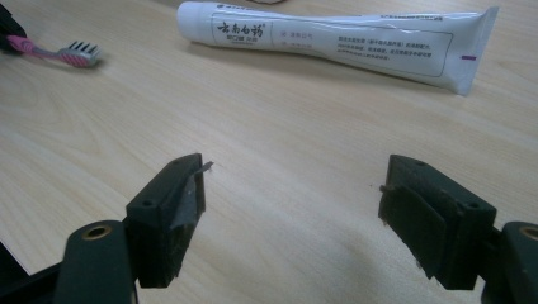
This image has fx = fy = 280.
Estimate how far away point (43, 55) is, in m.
0.216
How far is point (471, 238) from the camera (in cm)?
6.5
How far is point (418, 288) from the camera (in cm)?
11.5
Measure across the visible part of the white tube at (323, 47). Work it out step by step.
True size ≈ 16.4 cm
Opposite edges: (219, 45), (483, 51)
Size in the image = √((483 − 219)² + (51 − 45)²) = 264 px
